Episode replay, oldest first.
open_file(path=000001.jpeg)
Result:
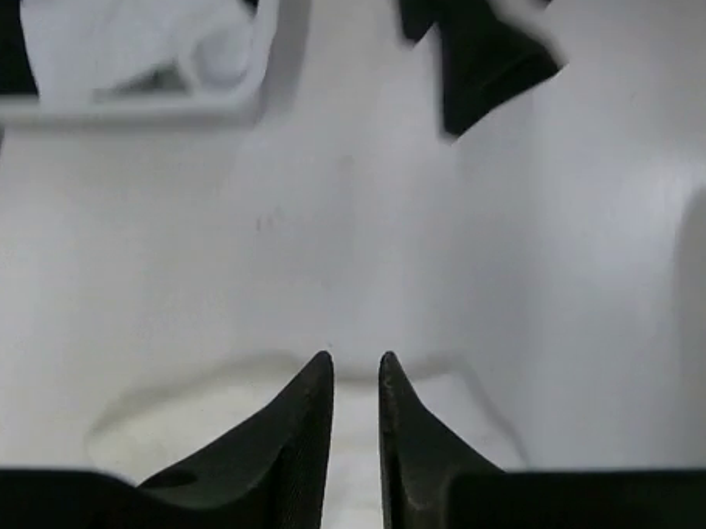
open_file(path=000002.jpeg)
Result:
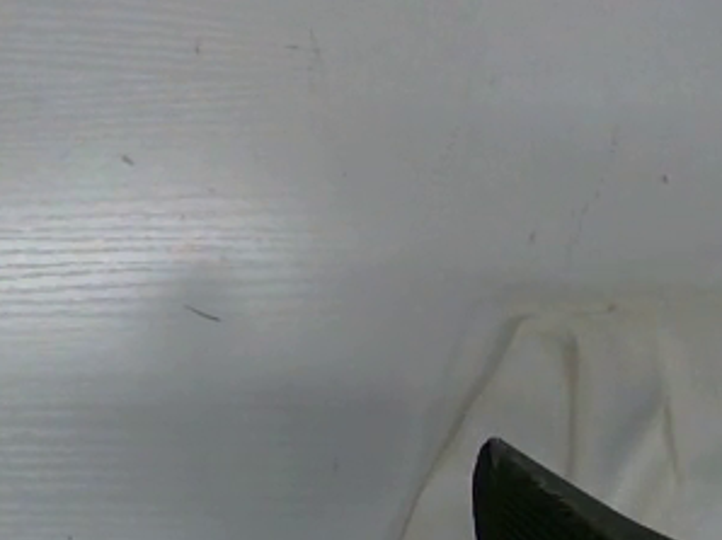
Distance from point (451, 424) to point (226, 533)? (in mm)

86

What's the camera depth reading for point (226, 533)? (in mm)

316

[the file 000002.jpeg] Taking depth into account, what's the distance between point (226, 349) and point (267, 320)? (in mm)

17

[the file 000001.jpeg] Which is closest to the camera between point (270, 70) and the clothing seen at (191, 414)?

clothing seen at (191, 414)

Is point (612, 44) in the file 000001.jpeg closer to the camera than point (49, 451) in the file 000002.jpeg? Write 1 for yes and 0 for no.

0

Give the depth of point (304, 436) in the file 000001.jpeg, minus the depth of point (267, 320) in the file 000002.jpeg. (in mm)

-226

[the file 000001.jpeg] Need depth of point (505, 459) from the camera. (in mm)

482

